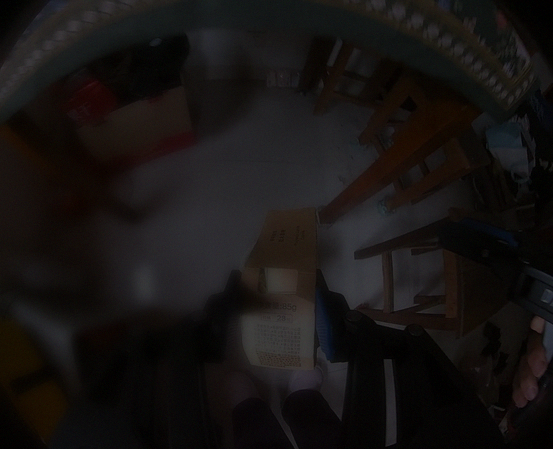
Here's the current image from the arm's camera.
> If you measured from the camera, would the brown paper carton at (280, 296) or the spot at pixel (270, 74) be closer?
the brown paper carton at (280, 296)
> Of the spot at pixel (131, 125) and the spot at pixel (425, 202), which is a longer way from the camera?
the spot at pixel (425, 202)
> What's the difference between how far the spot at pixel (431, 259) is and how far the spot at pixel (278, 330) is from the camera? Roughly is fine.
27 inches
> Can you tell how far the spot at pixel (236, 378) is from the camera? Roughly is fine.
19 inches
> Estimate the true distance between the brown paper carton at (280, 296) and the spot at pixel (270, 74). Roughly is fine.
41 inches
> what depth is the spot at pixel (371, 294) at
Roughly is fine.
27 inches
